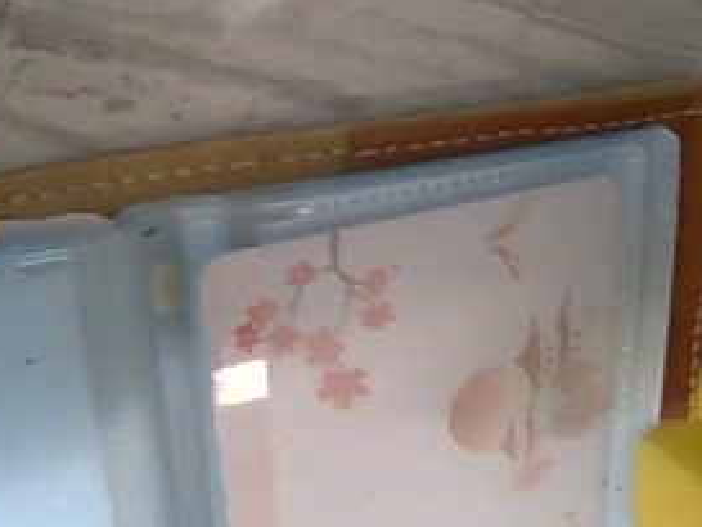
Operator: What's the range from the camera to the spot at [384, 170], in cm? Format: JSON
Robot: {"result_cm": 12.0}
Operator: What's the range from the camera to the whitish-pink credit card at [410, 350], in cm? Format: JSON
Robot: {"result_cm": 12.6}
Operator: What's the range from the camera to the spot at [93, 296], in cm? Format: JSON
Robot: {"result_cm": 10.8}
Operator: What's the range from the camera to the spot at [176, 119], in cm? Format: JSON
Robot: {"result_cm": 11.1}
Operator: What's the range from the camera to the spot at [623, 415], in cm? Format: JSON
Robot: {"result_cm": 14.7}
